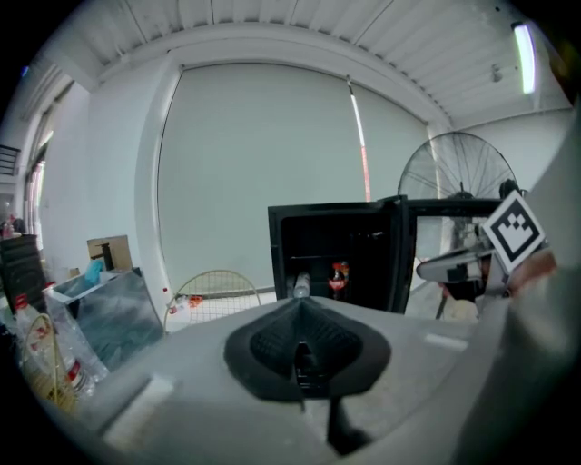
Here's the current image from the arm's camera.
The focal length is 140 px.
**Question:** In this picture, how far from the camera is pixel (277, 104)?
**Answer:** 90.9 cm.

**Question:** Need to know the nearer one: pixel (405, 125) or pixel (202, 183).
**Answer:** Pixel (202, 183).

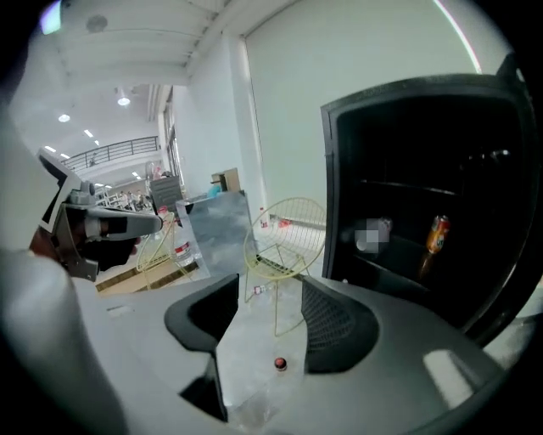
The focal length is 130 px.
**Question:** In this picture, how far from the camera is pixel (330, 275)?
**Answer:** 33.2 cm.

**Question:** Need to know the nearer one: pixel (169, 155) or pixel (214, 236).
**Answer:** Pixel (214, 236).

